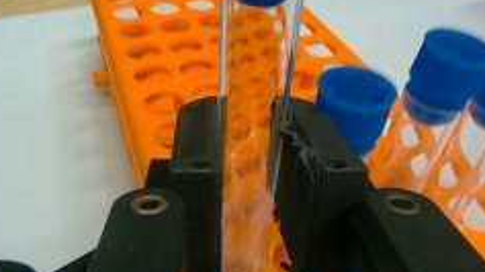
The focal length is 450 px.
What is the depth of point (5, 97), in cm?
28.0
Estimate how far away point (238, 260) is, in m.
0.097
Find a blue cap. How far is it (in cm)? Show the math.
Position in the image: (455, 60)
Endpoints: (423, 122), (467, 34)
Apparent size = √((467 − 423)² + (122 − 34)²) = 98 px
Physical size ≈ 2.2 cm
Distance from the camera = focal length × physical size / apparent size = 450 × 2.2 / 98 = 10.1 cm
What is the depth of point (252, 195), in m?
0.086
